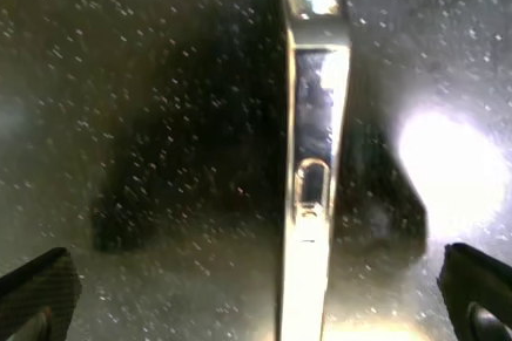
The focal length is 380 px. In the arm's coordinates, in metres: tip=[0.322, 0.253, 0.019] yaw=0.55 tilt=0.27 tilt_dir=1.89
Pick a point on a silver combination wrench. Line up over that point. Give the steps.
Silver combination wrench: pixel (308, 154)
Going straight down, the gripper lands at: (251, 249)
Offset right in the image ≈ 0.015 m
Offset up in the image ≈ 0.030 m
Image right, in the arm's axes = (cos(yaw), sin(yaw)) = (cos(0.55), sin(0.55)) = (0.853, 0.523)
Image up, in the arm's axes = (-sin(yaw), cos(yaw)) = (-0.523, 0.853)
Move = offset right × image right + offset up × image up = 0.015 × (0.853, 0.523) + 0.030 × (-0.523, 0.853) = (-0.003, 0.033) m
Target = tip + move = (0.322, 0.253) + (-0.003, 0.033) = (0.319, 0.286) m
Length of the move = √((-0.003)² + 0.033²) = 0.033 m
Lined up already (within 0.02 m)? 0.033 ≥ 0.02, so no
